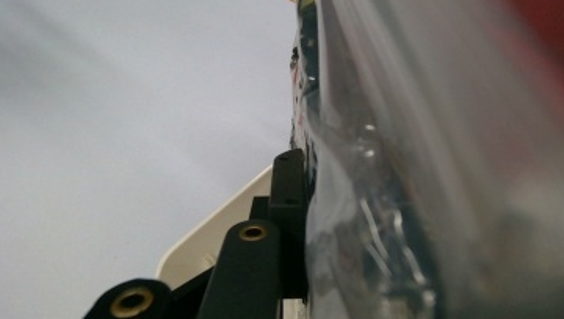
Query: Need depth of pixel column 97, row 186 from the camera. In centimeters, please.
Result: The depth is 31.5 centimeters.
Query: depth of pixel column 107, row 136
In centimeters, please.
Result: Roughly 34.7 centimeters from the viewpoint.
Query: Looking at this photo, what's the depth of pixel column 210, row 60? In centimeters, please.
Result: About 40.7 centimeters.
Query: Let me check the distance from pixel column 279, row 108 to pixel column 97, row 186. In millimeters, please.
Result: Around 188 millimeters, point to point.
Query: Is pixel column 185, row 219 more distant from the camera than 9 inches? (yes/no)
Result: Yes.
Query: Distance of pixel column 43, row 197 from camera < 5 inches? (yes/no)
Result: No.
